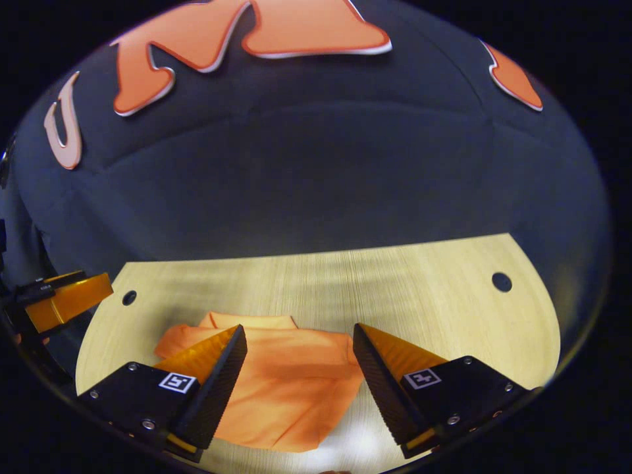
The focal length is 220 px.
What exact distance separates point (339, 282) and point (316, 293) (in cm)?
4.8

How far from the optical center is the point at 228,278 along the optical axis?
0.395m

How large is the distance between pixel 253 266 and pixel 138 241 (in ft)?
0.997

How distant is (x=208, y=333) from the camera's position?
0.903 ft

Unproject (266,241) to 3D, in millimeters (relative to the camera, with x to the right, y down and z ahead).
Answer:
(-92, 9, 383)

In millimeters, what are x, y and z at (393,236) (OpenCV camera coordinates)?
(143, -3, 372)

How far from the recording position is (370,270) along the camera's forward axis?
0.376 metres

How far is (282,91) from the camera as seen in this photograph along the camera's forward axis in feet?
0.563

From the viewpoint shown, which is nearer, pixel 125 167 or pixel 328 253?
pixel 125 167

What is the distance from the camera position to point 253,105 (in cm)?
18.2

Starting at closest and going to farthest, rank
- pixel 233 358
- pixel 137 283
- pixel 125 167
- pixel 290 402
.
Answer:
pixel 233 358 → pixel 290 402 → pixel 125 167 → pixel 137 283

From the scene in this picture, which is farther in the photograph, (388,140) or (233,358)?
(388,140)

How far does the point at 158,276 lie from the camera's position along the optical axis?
412 millimetres

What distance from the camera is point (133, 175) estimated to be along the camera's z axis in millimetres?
234

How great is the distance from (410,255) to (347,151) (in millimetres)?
266

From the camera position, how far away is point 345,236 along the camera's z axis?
14.82 inches

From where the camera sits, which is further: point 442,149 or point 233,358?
point 442,149

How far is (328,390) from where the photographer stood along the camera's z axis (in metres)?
0.199

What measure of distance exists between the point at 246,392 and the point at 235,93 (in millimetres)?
419

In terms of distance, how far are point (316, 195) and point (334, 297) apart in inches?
7.40

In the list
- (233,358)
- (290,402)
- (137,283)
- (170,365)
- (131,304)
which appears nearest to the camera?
(170,365)

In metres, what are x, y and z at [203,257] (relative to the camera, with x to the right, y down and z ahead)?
(-0.258, 0.053, 0.432)

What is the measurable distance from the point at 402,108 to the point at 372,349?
261 millimetres
